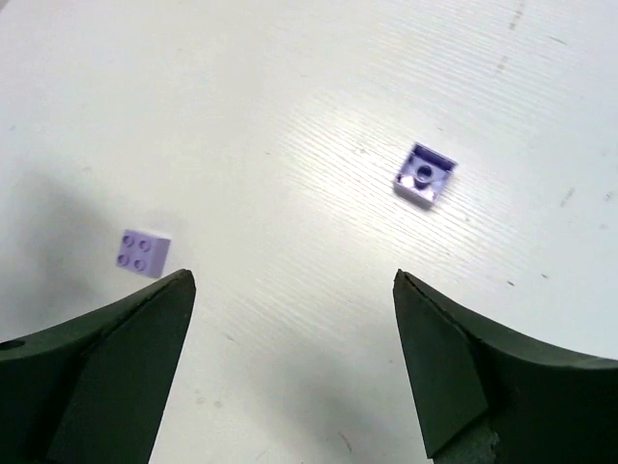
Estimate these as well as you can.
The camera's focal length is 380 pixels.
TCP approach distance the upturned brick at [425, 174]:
12 cm
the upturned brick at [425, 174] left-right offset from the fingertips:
9 cm to the right
